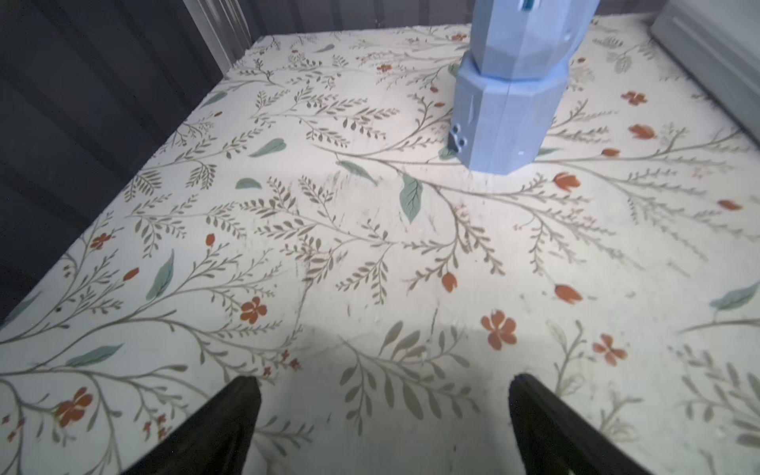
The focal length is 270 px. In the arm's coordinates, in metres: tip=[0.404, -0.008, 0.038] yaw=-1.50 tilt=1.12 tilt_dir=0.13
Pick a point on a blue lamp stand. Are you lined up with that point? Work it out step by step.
Blue lamp stand: pixel (509, 106)
Going straight down, the gripper lands at: (386, 399)
Gap right in the picture ≈ 0.074 m
Gap up in the picture ≈ 0.123 m
Picture right, in the arm's axes = (cos(yaw), sin(yaw)) = (cos(-1.50), sin(-1.50)) = (0.071, -0.997)
Picture up, in the arm's axes = (-sin(yaw), cos(yaw)) = (0.997, 0.071)
Move = gap right × picture right + gap up × picture up = 0.074 × (0.071, -0.997) + 0.123 × (0.997, 0.071) = (0.128, -0.065) m
Goal = tip + move = (0.404, -0.008) + (0.128, -0.065) = (0.532, -0.073) m
Length of the move = √(0.128² + (-0.065)²) = 0.144 m
Lined up (within 0.02 m)? 0.144 ≥ 0.02, so no
